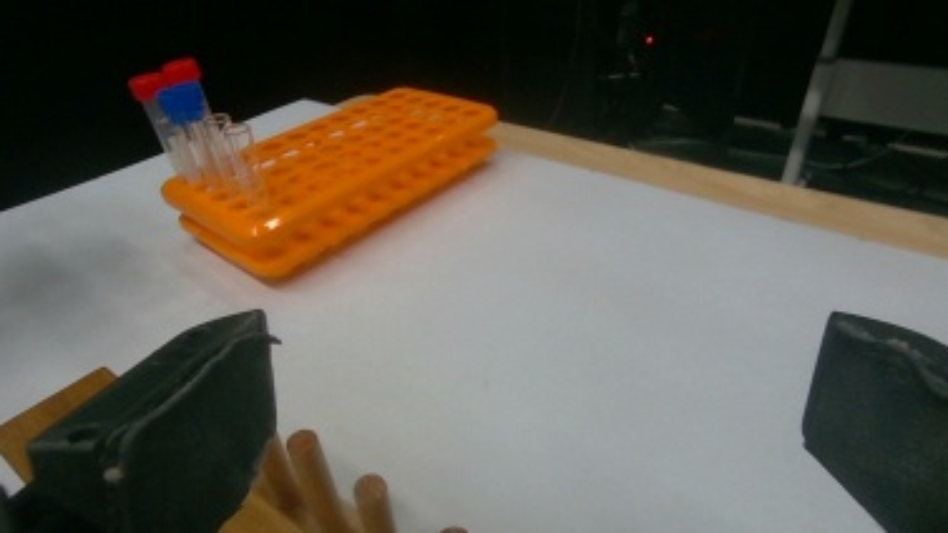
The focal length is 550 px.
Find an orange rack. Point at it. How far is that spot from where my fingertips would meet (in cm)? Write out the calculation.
Where the fingertips would meet: at (525, 332), depth ≈ 11.2 cm
Orange rack: at (363, 162), depth ≈ 39.7 cm
Ahead = object depth - fingertip depth = 39.7 - 11.2 = 28.5 cm
Right of the fingertips ≈ -9.5 cm
Down from the fingertips ≈ -10.7 cm
Straight-line distance = sqrt(ahead^2 + right^2 + down^2) = sqrt(28.5^2 + (-9.5)^2 + (-10.7)^2) = 31.9 cm
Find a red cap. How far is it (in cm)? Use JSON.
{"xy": [147, 81], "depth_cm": 33.4}
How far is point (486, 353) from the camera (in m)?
0.30
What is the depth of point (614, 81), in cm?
174.2
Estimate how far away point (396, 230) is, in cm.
40.5
